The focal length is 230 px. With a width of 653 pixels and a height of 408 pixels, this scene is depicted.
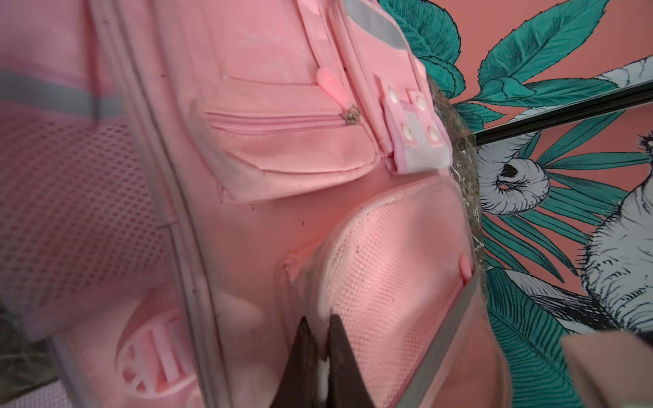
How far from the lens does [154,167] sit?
0.272 feet

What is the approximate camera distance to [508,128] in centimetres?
66.9

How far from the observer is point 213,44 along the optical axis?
4.15 inches

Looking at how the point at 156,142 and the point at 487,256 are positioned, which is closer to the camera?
the point at 156,142

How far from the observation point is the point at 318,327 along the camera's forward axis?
0.079 meters

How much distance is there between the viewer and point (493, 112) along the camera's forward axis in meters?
0.636

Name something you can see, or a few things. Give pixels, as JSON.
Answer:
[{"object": "mesh pocket", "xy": [385, 282]}]

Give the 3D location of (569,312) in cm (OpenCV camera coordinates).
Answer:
(56.2, 24.5, 51.6)

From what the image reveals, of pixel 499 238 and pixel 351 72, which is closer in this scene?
pixel 351 72

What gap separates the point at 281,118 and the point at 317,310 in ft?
0.282

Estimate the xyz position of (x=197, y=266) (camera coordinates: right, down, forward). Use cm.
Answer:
(-4.5, 2.4, 8.5)

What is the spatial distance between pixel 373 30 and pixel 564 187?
2.201ft

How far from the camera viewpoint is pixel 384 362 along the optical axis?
10.8 cm

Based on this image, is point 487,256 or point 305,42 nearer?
point 305,42

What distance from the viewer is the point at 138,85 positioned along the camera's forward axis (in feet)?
0.274

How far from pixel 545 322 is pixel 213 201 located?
778 mm

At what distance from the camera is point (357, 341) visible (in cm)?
9.8

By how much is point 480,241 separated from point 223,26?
0.672 metres
